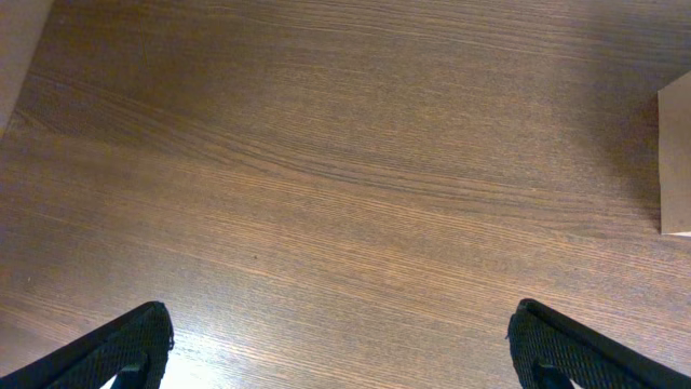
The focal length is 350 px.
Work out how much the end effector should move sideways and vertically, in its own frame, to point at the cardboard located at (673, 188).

You'd move 277 millimeters right and 52 millimeters down.

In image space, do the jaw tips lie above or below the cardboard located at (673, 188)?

In the picture, the jaw tips are below the cardboard located at (673, 188).

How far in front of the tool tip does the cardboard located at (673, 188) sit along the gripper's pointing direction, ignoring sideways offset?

196 millimeters.

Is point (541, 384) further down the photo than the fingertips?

Yes.

